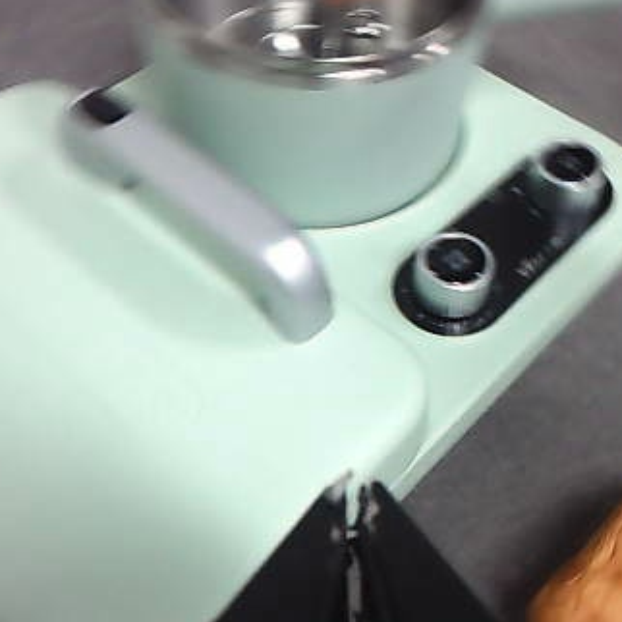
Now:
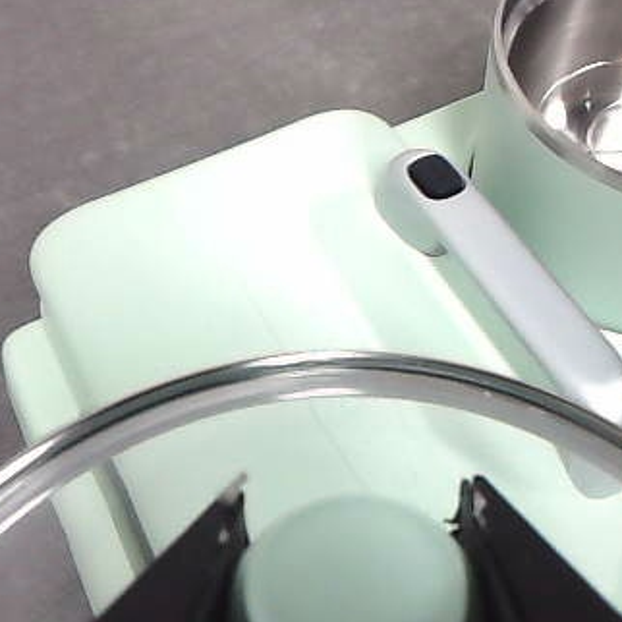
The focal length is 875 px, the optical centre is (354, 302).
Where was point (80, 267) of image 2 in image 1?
out of view
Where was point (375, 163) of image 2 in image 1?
[55, 118]
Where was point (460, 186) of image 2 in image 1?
[125, 114]
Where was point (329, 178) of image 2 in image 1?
[18, 147]
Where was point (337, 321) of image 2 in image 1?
[44, 263]
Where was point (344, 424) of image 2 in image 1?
[65, 345]
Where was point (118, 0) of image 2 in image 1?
out of view
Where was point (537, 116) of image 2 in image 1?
[178, 40]
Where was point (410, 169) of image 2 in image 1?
[78, 110]
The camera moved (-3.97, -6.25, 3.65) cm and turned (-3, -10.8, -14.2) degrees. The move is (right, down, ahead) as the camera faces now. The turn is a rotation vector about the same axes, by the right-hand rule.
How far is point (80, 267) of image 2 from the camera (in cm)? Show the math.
Same point in image 1: out of view, so can't triangulate
Estimated depth ≈ 34.1 cm
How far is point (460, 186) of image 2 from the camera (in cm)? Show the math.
Same point in image 1: (125, 114)
Lens distortion: small
Corrected for the turn = (125, 114) rotated by (3, 10.8, 14.2) degrees = (349, 41)
Disparity in y = 41 − 186 = -145 px
Pixels from centre = 41 − 302 = -261 px
Depth = (focal length × move down − pixels from centre × move ahead) ÷ disparity = (875 × (-6.25) − (-261) × 3.65) ÷ (-145) = (-5468.75 − (-952.65)) ÷ (-145) = -4516.1 ÷ (-145) = 31.1 cm
